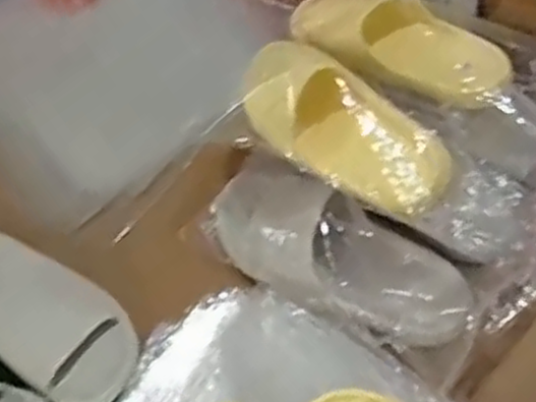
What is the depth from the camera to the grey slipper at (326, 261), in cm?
77.6
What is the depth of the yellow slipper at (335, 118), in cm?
74.2
